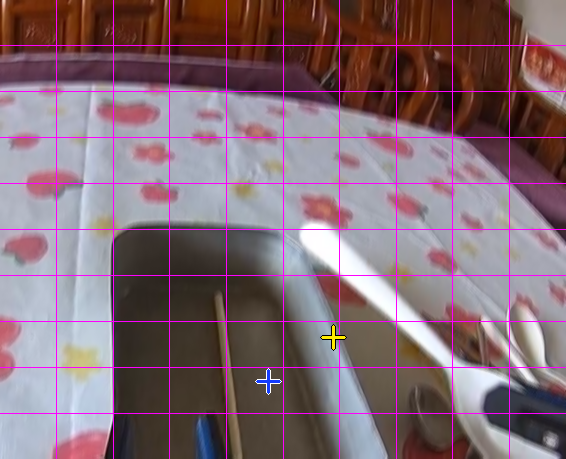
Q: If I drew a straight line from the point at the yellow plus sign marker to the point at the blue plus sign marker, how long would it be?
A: Estimated: 5.4 cm.
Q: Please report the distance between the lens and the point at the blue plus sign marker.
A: That's 27.1 cm.
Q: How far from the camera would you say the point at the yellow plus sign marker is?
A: The point at the yellow plus sign marker sits about 24.9 cm away.
